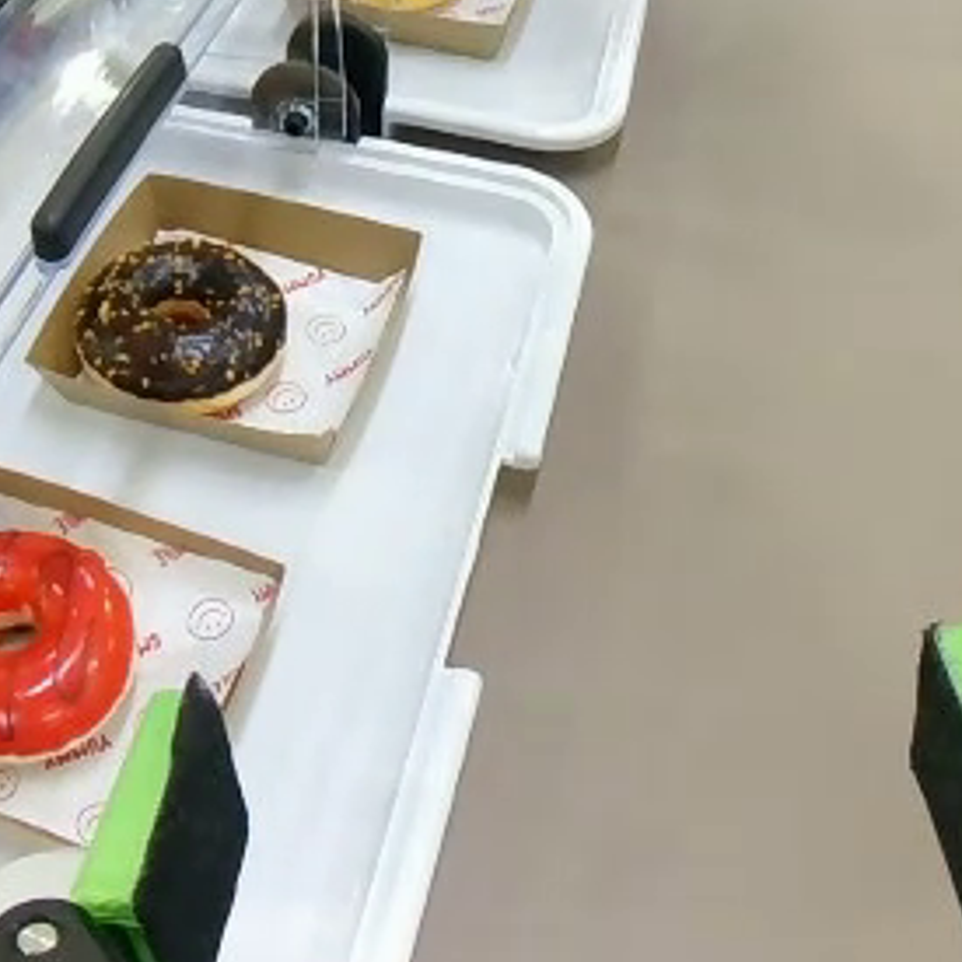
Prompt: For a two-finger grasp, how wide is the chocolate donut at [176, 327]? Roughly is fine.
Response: Around 9 centimeters.

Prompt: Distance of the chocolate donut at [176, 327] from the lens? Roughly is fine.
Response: Around 56 centimeters.

